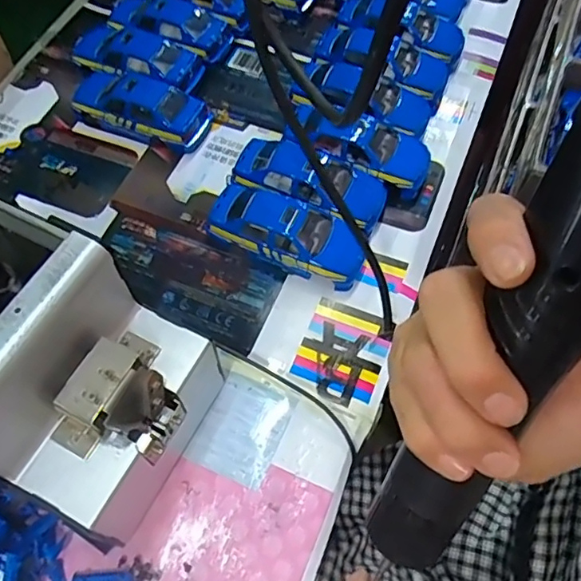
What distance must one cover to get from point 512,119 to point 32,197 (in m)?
0.508

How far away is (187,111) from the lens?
0.510m

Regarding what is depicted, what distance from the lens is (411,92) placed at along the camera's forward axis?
0.528 meters

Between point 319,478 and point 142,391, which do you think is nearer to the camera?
point 142,391

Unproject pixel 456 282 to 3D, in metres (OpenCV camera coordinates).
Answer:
(0.054, -0.003, 0.186)

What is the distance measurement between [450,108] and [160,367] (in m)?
0.385

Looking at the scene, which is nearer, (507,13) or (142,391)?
(142,391)

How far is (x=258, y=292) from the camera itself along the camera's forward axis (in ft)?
1.483

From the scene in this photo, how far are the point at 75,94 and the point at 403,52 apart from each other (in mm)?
317

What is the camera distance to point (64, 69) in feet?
1.872

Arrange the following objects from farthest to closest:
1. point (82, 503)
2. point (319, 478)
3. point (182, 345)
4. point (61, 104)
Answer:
point (61, 104), point (319, 478), point (182, 345), point (82, 503)

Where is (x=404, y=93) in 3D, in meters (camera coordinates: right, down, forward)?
(0.104, -0.180, 0.525)

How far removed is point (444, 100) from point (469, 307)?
0.429 meters

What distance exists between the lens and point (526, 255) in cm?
16.2

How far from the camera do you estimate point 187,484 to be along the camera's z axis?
38.5 cm

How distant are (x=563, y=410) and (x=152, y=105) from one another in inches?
16.79

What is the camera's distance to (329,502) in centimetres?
37.7

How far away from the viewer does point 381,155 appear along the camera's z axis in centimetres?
48.6

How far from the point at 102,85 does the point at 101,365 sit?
336mm

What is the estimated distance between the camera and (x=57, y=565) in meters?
0.358

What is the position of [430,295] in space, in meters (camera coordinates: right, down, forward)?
(0.046, 0.002, 0.187)

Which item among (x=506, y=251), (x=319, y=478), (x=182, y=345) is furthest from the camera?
(x=319, y=478)

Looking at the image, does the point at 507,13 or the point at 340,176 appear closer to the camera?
the point at 340,176
